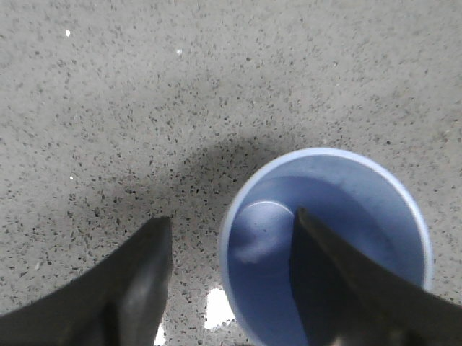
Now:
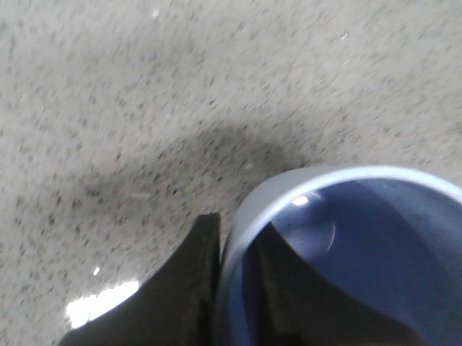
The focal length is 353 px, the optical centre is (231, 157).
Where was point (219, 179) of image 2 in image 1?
[234, 181]
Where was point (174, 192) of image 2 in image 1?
[197, 191]
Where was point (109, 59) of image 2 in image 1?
[144, 86]
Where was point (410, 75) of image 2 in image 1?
[394, 93]
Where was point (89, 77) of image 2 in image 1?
[128, 100]
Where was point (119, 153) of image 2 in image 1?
[151, 160]
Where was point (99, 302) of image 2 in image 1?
hidden
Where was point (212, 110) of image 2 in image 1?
[227, 125]
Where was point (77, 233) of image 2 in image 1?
[117, 224]
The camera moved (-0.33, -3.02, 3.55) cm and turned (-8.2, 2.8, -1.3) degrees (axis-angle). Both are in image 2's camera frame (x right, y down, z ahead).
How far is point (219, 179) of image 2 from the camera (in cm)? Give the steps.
In image 1: (234, 181)
Lens distortion: small
Corrected for the turn = (234, 181) rotated by (8.2, -2.8, 1.3) degrees = (217, 130)
Shift in y = 130 - 179 = -49 px
Pixels from centre = 130 - 157 = -27 px
Depth = (focal length * move down - pixels from centre * move ahead) / shift = (353 * (-3.02) - (-27) * 3.55) / (-49) = (-1066.06 - (-95.85)) / (-49) = -970.21 / (-49) = 19.8 cm
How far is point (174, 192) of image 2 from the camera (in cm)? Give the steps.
In image 1: (197, 191)
Lens distortion: small
Corrected for the turn = (197, 191) rotated by (8.2, -2.8, 1.3) degrees = (179, 139)
Shift in y = 139 - 192 = -53 px
Pixels from centre = 139 - 157 = -18 px
Depth = (focal length * move down - pixels from centre * move ahead) / shift = (353 * (-3.02) - (-18) * 3.55) / (-53) = (-1066.06 - (-63.9)) / (-53) = -1002.16 / (-53) = 18.9 cm
